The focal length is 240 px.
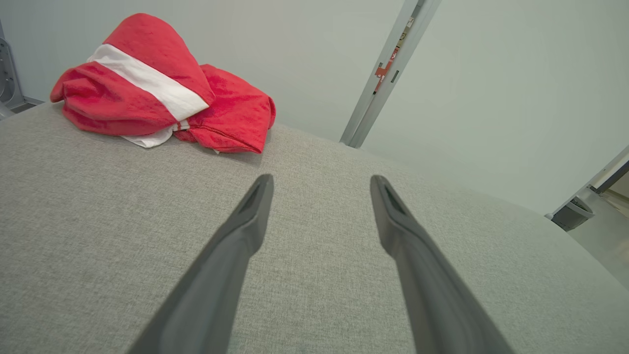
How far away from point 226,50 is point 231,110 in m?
0.406

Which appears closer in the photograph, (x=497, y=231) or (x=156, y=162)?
(x=156, y=162)

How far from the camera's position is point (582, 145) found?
0.817 meters

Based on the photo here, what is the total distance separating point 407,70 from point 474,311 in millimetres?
714

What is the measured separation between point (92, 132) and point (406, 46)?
0.675m

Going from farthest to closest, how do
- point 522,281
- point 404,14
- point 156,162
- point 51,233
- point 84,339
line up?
1. point 404,14
2. point 522,281
3. point 156,162
4. point 51,233
5. point 84,339

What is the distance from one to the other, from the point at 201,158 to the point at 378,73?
0.553 meters

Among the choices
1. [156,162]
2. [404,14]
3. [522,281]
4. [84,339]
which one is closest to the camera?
[84,339]

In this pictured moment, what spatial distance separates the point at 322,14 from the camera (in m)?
0.581

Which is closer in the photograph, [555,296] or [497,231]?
[555,296]

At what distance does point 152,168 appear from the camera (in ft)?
0.820

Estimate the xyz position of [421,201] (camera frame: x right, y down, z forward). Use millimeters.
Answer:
(171, 50, 383)

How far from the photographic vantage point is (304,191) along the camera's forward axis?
0.300 metres

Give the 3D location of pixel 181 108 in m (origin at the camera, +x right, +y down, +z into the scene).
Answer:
(-0.152, -0.070, 0.272)

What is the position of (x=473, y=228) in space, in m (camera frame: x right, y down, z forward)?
(0.252, 0.092, 0.374)

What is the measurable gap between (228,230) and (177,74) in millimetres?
279

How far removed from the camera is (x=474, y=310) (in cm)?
5.4

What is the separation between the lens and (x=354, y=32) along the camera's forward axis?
0.605 metres

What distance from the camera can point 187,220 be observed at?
217 millimetres

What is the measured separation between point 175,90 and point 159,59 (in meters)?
0.049

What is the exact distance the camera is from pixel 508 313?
0.858 feet

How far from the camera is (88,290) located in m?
0.154
